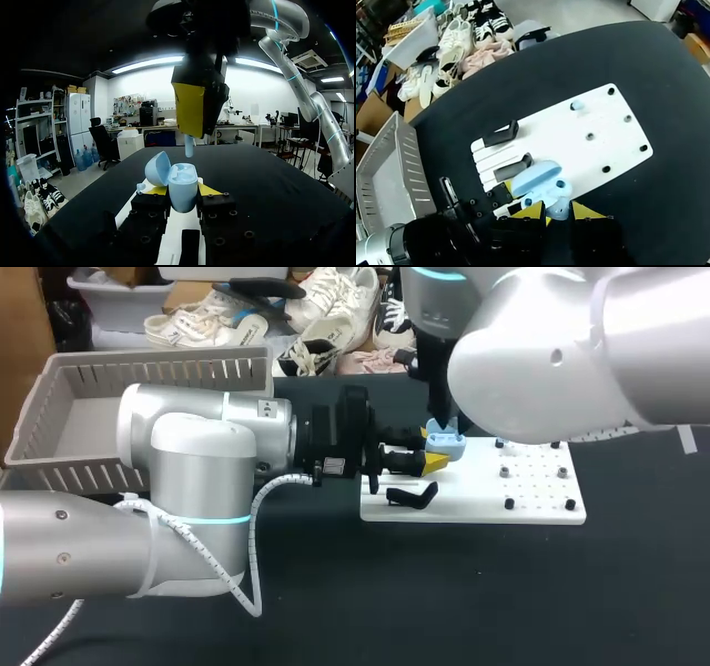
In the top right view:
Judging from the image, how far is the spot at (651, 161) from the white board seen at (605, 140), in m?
0.102
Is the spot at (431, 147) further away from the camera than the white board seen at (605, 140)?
Yes.
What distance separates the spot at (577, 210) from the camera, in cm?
9.0
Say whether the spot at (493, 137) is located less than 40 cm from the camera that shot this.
Yes.
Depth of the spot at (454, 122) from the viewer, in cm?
32.9
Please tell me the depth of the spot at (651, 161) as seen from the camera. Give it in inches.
9.3
